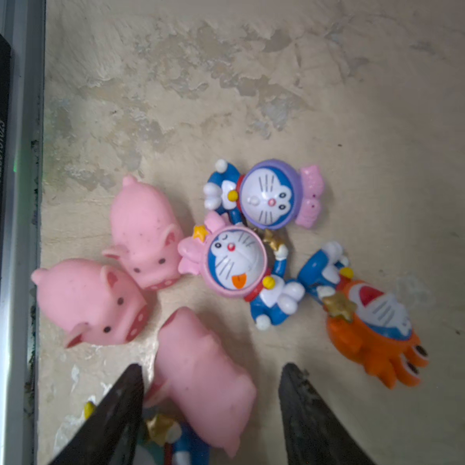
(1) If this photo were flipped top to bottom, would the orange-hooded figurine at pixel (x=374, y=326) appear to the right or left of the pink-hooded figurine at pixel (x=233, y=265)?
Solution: Right
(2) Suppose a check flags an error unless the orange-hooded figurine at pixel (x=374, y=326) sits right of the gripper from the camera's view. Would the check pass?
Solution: Yes
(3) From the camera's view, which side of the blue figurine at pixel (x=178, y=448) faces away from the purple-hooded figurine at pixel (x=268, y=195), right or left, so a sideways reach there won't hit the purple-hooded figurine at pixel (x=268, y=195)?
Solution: Left
